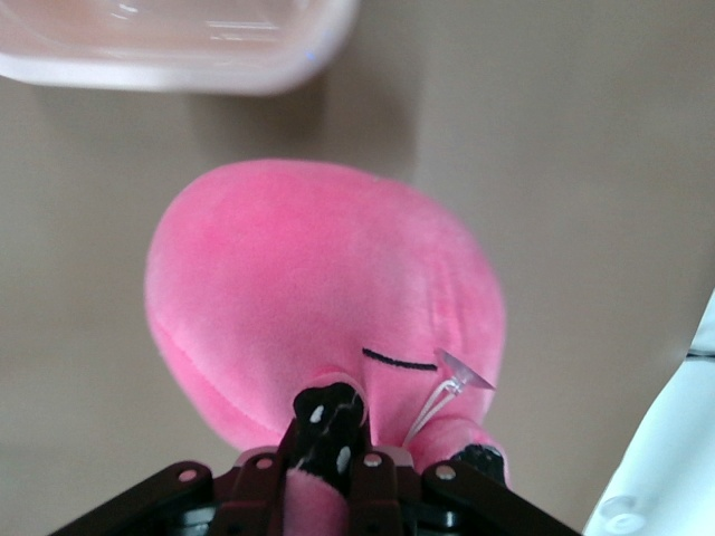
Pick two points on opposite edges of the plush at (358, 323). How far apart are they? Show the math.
Real size ~ 17.5 cm
Edges: (178, 384), (495, 277)
Apparent size = sqrt((495 - 178)**2 + (384 - 277)**2) = 335 px
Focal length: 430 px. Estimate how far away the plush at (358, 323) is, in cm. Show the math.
Depth = focal length * real size / apparent size = 430 * 17.5 / 335 = 22.5 cm
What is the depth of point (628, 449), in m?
0.623
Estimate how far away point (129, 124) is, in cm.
38.5
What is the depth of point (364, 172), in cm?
41.4
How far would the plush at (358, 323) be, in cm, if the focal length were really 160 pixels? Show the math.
Depth = focal length * real size / apparent size = 160 * 17.5 / 335 = 8.4 cm
